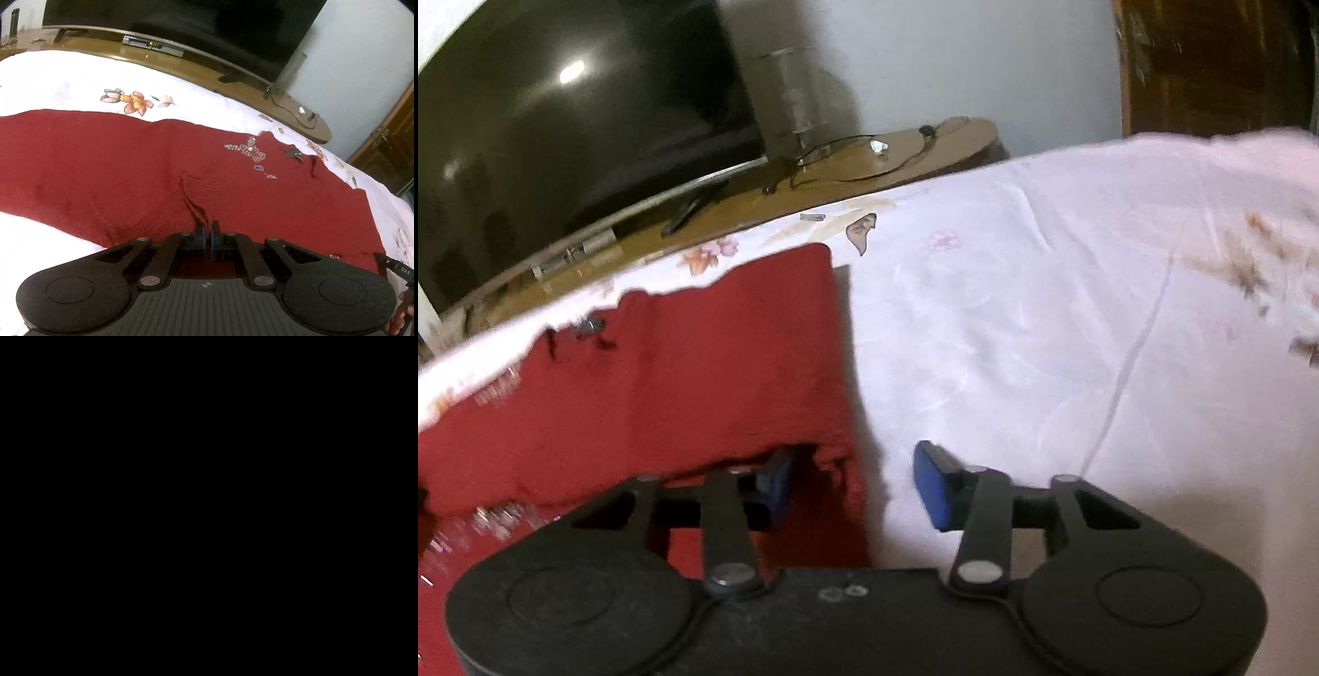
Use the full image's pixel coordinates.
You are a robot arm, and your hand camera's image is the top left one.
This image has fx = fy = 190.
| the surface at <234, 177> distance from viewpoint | 209 mm. |
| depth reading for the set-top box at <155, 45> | 638 mm. |
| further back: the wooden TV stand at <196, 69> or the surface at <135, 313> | The wooden TV stand at <196, 69>. |
